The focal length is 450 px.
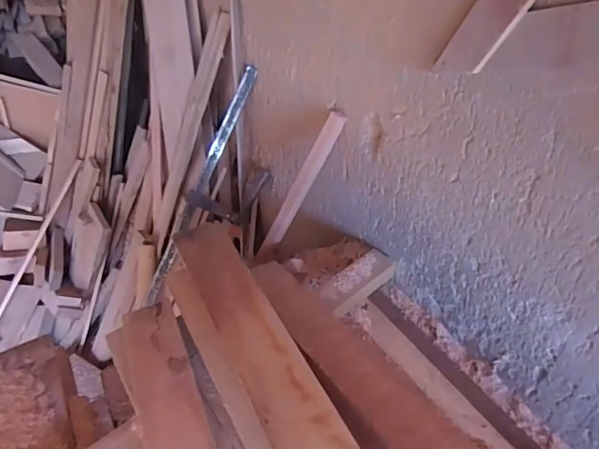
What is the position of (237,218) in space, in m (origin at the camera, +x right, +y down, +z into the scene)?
(-0.175, -0.016, 1.276)

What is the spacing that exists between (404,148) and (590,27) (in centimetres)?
33.1

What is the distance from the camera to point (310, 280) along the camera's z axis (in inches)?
37.32

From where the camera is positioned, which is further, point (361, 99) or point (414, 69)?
point (361, 99)

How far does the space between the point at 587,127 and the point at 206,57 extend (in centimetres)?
97.1

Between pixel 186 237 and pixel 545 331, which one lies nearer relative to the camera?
pixel 545 331

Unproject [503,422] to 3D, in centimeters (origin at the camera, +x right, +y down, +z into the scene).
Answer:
(32.1, 31.1, 70.1)

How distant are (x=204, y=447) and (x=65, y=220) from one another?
4.405 feet

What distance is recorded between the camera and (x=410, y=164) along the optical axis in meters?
0.74

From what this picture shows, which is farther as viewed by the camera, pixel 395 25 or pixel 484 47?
pixel 395 25

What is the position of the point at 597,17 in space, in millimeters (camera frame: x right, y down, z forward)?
(289, -201, 431)

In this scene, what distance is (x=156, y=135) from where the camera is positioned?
4.458 ft

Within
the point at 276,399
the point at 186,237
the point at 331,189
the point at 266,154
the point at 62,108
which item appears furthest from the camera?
the point at 62,108

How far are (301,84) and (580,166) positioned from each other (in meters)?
0.61

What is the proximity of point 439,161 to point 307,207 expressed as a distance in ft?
1.45

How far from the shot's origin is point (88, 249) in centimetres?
152.6

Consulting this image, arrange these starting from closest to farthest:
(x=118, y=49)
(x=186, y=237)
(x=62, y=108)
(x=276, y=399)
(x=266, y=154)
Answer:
(x=276, y=399)
(x=186, y=237)
(x=266, y=154)
(x=118, y=49)
(x=62, y=108)

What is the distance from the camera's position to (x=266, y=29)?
1.02 meters

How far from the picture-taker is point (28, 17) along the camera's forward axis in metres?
1.68

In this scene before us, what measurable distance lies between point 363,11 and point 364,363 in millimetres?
546

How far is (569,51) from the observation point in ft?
1.53

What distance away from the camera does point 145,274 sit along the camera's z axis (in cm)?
130.6

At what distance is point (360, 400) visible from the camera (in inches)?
22.33
